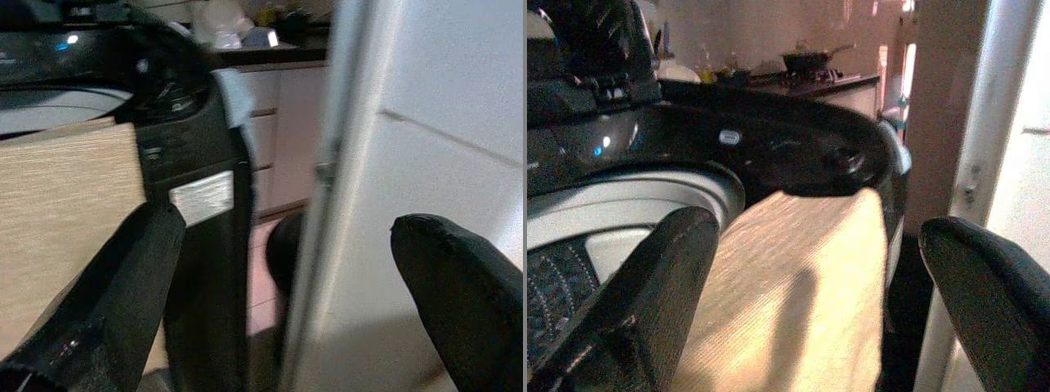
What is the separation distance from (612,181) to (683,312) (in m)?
0.473

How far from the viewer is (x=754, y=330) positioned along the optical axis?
0.493 ft

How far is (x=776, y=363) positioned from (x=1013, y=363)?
0.367ft

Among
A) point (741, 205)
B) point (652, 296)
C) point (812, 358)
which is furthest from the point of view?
point (741, 205)

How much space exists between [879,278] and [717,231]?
17.7 centimetres

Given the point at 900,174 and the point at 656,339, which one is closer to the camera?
the point at 656,339

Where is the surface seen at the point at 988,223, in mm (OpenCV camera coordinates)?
(216, 31, 366)

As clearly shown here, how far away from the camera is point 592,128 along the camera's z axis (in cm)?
44.1

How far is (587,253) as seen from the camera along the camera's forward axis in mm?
506

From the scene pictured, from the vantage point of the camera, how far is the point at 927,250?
0.333 feet

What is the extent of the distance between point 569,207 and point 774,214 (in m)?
0.349

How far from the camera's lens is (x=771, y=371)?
0.151 m

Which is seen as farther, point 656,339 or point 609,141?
point 609,141

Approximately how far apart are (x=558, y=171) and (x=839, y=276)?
0.405 meters

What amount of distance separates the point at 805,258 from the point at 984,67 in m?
0.268

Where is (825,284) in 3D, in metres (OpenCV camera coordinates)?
(0.019, 0.050, 0.188)

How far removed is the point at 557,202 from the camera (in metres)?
0.443

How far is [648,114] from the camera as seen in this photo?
1.571ft

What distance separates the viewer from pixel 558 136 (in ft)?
1.372

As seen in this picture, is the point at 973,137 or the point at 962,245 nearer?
the point at 962,245

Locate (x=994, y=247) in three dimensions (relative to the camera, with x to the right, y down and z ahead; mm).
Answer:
(45, 12, 75)

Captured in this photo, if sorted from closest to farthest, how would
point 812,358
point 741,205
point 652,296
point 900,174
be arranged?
point 652,296 → point 812,358 → point 900,174 → point 741,205

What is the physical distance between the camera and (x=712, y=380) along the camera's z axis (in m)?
0.132
